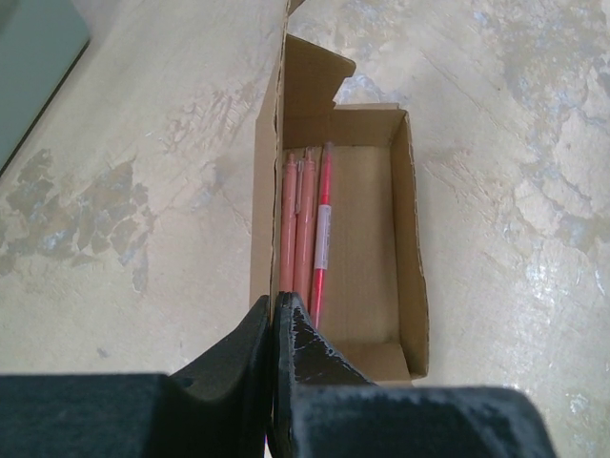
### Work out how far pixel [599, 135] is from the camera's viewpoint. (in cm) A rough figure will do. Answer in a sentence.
It's roughly 31 cm from the lens.

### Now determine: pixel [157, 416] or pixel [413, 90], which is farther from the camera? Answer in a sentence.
Pixel [413, 90], it's more distant.

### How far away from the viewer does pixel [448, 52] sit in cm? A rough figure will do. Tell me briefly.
Roughly 35 cm from the viewpoint.

